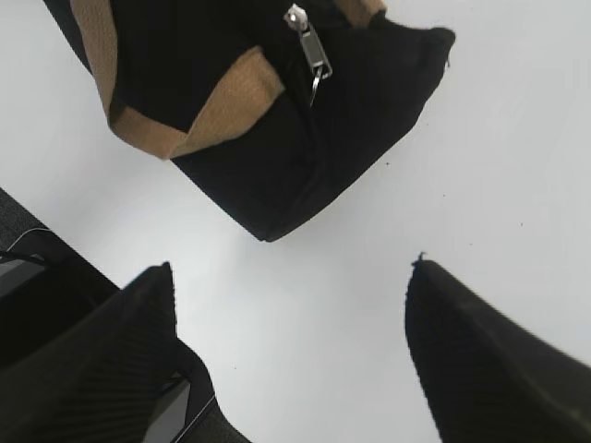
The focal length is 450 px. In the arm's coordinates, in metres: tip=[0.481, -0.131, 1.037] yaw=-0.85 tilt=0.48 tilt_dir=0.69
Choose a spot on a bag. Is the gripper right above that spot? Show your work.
Bag: pixel (223, 77)
Spot straight below the gripper: (282, 251)
Offset right in the picture ≈ -0.029 m
Offset up in the picture ≈ 0.088 m
Picture right, in the arm's axes = (cos(yaw), sin(yaw)) = (cos(-0.85), sin(-0.85)) = (0.660, -0.751)
Picture up, in the arm's axes = (-sin(yaw), cos(yaw)) = (0.751, 0.660)
Move = offset right · picture right + offset up · picture up = -0.029 · (0.660, -0.751) + 0.088 · (0.751, 0.660) = (0.047, 0.080) m
New position = tip + move = (0.481, -0.131) + (0.047, 0.080) = (0.528, -0.051) m
Distance to move = √(0.047² + 0.080²) = 0.093 m
Lined up (within 0.02 m)? 0.093 ≥ 0.02, so no
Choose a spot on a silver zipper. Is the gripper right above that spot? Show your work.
Silver zipper: pixel (296, 17)
Spot straight below the gripper: (282, 251)
Offset right in the picture ≈ 0.005 m
Offset up in the picture ≈ 0.109 m
Picture right, in the arm's axes = (cos(yaw), sin(yaw)) = (cos(-0.85), sin(-0.85)) = (0.660, -0.751)
Picture up, in the arm's axes = (-sin(yaw), cos(yaw)) = (0.751, 0.660)
Move = offset right · picture right + offset up · picture up = 0.005 · (0.660, -0.751) + 0.109 · (0.751, 0.660) = (0.085, 0.068) m
New position = tip + move = (0.481, -0.131) + (0.085, 0.068) = (0.566, -0.063) m
Distance to move = √(0.085² + 0.068²) = 0.109 m
Lined up (within 0.02 m)? 0.109 ≥ 0.02, so no
